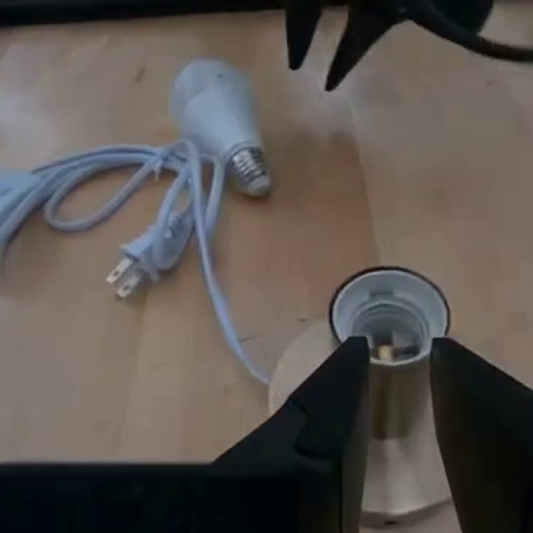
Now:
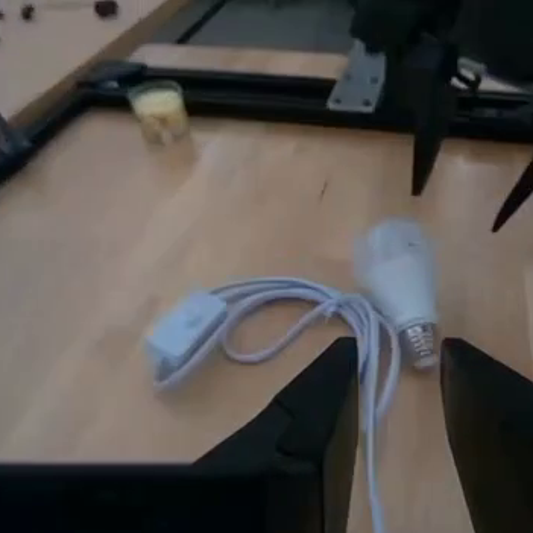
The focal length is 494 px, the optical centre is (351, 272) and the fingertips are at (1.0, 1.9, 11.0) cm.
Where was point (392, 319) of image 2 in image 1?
[215, 150]
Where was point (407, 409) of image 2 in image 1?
[244, 231]
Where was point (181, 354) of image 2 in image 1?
out of view
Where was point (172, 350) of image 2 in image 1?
out of view
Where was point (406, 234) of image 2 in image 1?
[213, 69]
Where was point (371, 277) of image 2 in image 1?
[185, 115]
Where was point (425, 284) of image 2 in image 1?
[243, 113]
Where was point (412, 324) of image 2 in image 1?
[236, 150]
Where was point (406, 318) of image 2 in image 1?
[229, 146]
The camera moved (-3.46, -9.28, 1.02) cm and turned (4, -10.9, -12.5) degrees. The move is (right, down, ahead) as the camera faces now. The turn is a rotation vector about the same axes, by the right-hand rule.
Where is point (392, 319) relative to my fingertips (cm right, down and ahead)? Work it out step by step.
Same point in image 1: (215, 150)
Lens distortion: small
With the camera's turn undone = (215, 150) rotated by (-4, 10.9, 12.5) degrees = (337, 173)
Parallax in y = 173 - 319 = -146 px
Pixels from centre = 173 - 272 = -99 px
Depth = (focal length * move down - pixels from centre * move ahead) / parallax = (494 * (-9.28) - (-99) * 1.02) / (-146) = (-4584.32 - (-100.98)) / (-146) = -4483.34 / (-146) = 30.7 cm
Right of the camera = (x - centre x) * depth / focal length = (392 - 351) * 30.7 / 494 = 2.5 cm
Down from the camera = (y - centre y) * depth / focal length = (319 - 272) * 30.7 / 494 = 2.9 cm
Offset = (right, down, depth) - fingertips = (2.5, 2.9, 30.7) - (1.0, 1.9, 11.0) = (1.5, 1.0, 19.7) cm
Between the fingers? no
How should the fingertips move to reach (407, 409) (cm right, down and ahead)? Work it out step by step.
Same point in image 1: (244, 231)
Lens distortion: small
With the camera's turn undone = (244, 231) rotated by (-4, 10.9, 12.5) degrees = (347, 254)
Parallax in y = 254 - 409 = -155 px
Pixels from centre = 254 - 272 = -18 px
Depth = (focal length * move down - pixels from centre * move ahead) / parallax = (494 * (-9.28) - (-18) * 1.02) / (-155) = (-4584.32 - (-18.36)) / (-155) = -4565.96 / (-155) = 29.5 cm
Right of the camera = (x - centre x) * depth / focal length = (407 - 351) * 29.5 / 494 = 3.3 cm
Down from the camera = (y - centre y) * depth / focal length = (409 - 272) * 29.5 / 494 = 8.2 cm
Offset = (right, down, depth) - fingertips = (3.3, 8.2, 29.5) - (1.0, 1.9, 11.0) = (2.3, 6.3, 18.5) cm
Between the fingers? no
